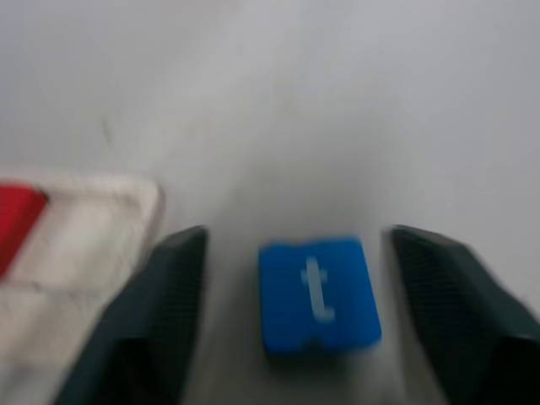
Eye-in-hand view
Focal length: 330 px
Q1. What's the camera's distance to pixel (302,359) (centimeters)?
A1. about 9.1 cm

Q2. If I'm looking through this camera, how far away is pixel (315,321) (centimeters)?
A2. about 8.5 cm

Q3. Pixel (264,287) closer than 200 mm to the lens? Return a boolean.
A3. true

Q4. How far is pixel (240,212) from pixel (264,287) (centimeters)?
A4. about 3.4 cm

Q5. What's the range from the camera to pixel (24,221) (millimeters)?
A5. about 110 mm

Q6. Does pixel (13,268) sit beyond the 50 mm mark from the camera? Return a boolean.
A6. true

